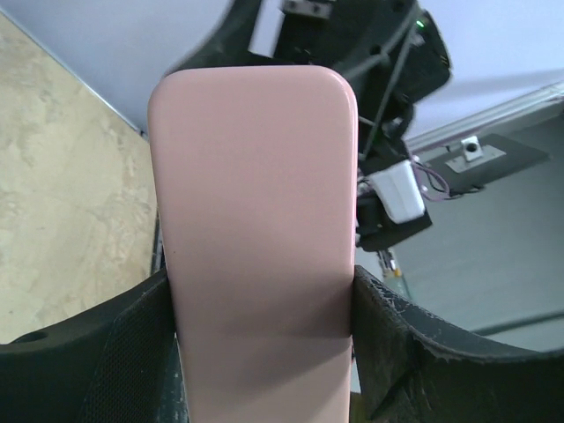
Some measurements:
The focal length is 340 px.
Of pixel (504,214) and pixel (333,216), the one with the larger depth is pixel (504,214).
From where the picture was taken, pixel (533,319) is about 325 centimeters away.
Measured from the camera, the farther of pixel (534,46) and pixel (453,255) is pixel (453,255).
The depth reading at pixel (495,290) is 338 centimeters.
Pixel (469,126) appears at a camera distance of 89 centimeters.
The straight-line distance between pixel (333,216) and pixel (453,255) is 385 centimeters.
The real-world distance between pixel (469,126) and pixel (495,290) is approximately 312 centimeters.
